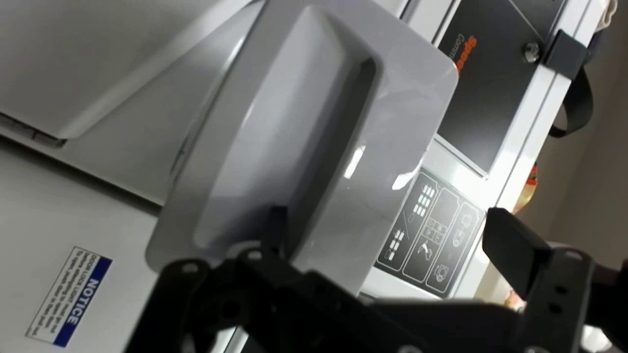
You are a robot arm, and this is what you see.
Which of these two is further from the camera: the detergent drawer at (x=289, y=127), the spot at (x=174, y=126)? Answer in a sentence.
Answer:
Between the detergent drawer at (x=289, y=127) and the spot at (x=174, y=126), the object deeper in the scene is the spot at (x=174, y=126).
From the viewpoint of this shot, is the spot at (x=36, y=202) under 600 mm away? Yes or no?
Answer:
Yes.
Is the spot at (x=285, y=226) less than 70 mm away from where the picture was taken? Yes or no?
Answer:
No.
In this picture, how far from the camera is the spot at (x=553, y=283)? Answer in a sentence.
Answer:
The camera is separated from the spot at (x=553, y=283) by 94 mm.
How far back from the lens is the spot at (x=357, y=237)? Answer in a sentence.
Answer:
Relative to the camera, the spot at (x=357, y=237) sits at a depth of 166 mm.
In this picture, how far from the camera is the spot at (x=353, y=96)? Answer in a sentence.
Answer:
The spot at (x=353, y=96) is at a depth of 158 mm.
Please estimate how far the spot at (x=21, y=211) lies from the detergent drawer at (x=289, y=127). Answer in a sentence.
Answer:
As the crow flies, the spot at (x=21, y=211) to the detergent drawer at (x=289, y=127) is 236 mm.
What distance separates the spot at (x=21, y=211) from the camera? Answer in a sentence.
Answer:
From the viewpoint of this photo, the spot at (x=21, y=211) is 260 mm away.
